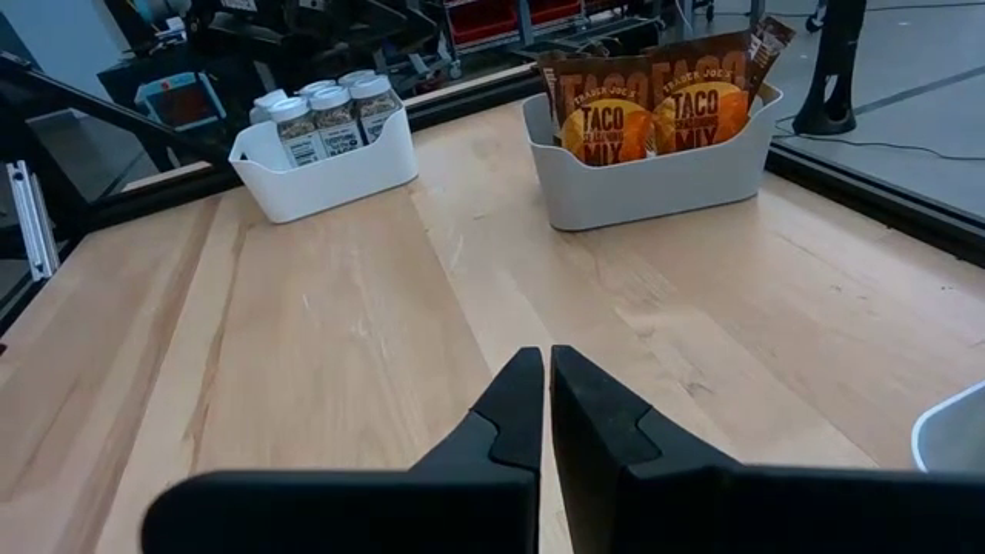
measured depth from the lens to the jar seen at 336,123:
54.9 centimeters
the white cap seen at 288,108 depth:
52.8 centimeters
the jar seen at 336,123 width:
4.2 centimeters
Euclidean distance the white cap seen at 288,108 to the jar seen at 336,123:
5.0 centimeters
